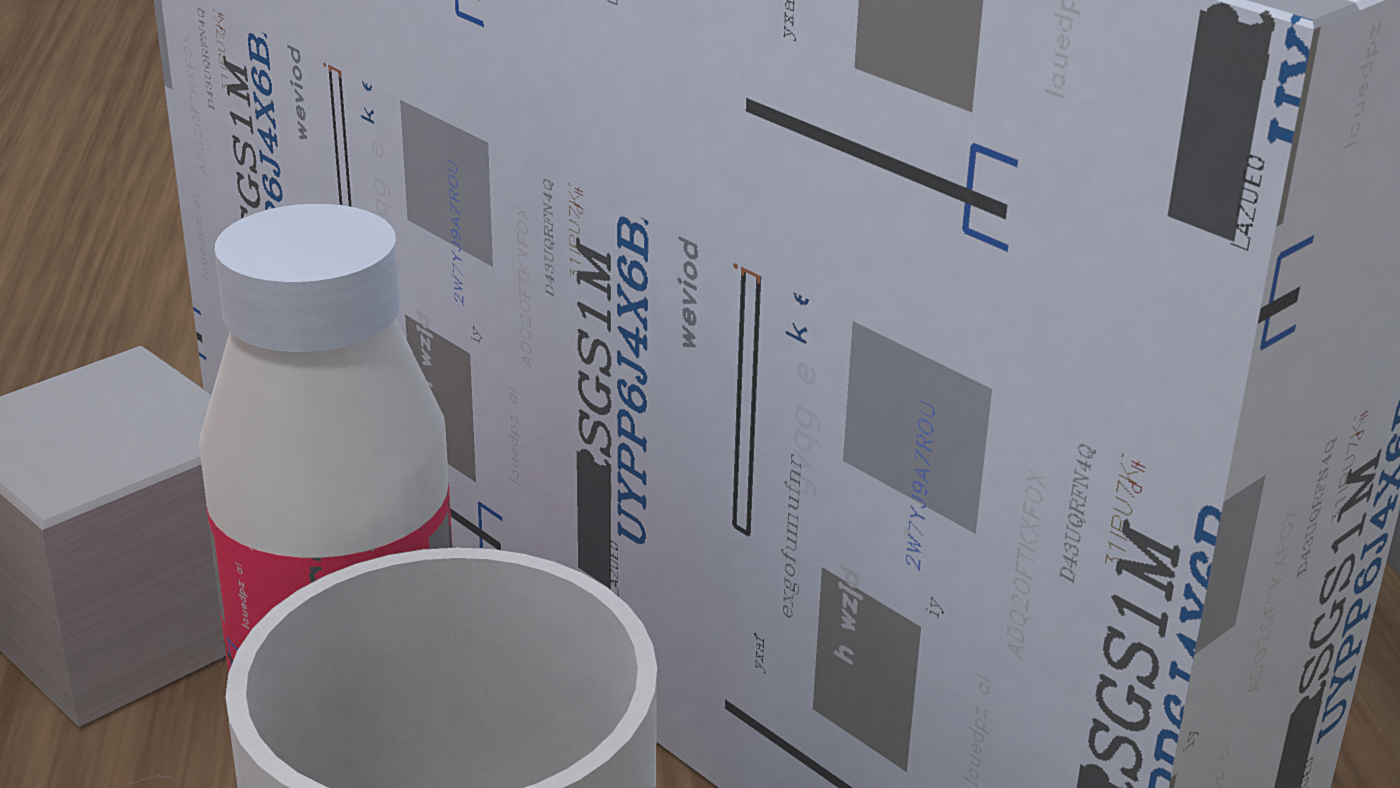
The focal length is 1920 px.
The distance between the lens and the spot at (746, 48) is 308 millimetres.
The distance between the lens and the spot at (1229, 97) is 244 millimetres.
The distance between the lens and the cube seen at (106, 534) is 386 millimetres.
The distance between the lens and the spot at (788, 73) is 303 millimetres.
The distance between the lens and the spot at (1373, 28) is 243 millimetres.
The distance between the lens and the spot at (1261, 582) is 288 millimetres.
